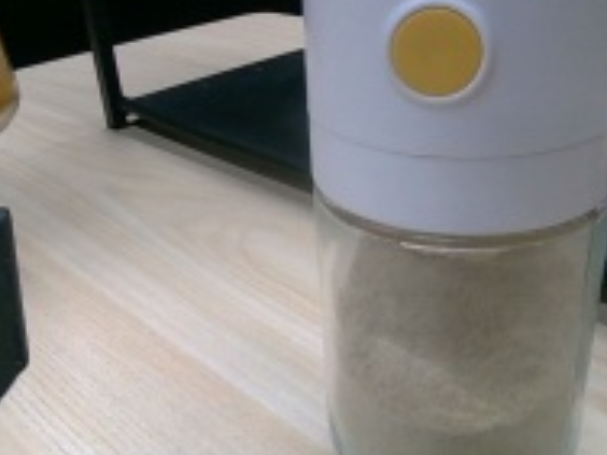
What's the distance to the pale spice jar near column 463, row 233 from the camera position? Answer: Approx. 13.8 centimetres.
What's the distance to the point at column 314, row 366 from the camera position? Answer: Approx. 22.9 centimetres.
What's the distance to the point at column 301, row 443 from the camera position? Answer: Approx. 20.0 centimetres.
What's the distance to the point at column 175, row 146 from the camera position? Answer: Approx. 40.2 centimetres.
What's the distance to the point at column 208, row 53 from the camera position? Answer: Approx. 56.1 centimetres.
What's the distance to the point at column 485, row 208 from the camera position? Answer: Approx. 13.5 centimetres.
